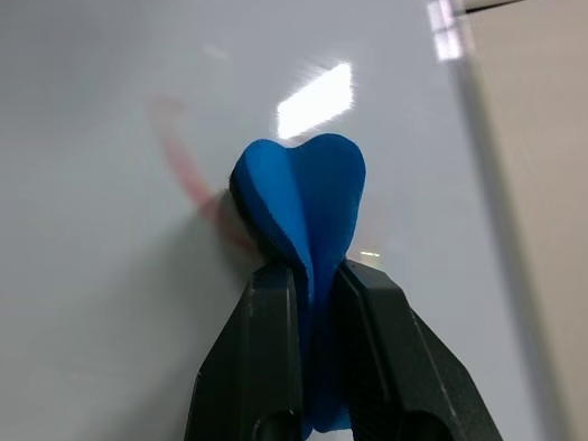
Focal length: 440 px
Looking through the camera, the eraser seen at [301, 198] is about 10.1 centimeters away.
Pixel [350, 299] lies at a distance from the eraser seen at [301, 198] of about 3.0 centimeters.
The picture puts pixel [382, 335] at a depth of 6.9 centimeters.
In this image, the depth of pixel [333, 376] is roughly 8.6 centimeters.
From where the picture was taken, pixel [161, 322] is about 10.1 centimeters away.
